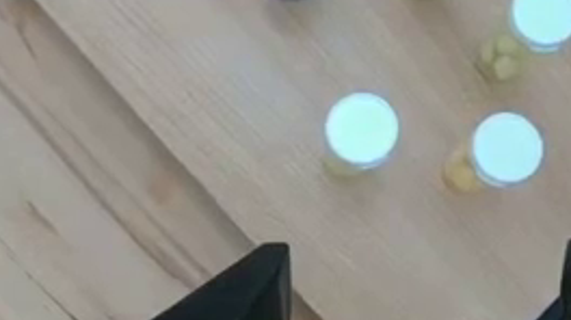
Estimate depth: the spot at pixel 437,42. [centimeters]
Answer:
32.2cm
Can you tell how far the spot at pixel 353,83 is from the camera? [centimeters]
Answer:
31.9cm
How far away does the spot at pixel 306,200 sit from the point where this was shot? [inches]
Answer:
12.2in
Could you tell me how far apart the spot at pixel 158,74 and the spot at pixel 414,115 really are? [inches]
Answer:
4.6in
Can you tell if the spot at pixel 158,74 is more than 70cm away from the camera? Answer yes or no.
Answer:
no
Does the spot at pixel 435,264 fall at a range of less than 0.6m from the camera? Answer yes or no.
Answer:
yes
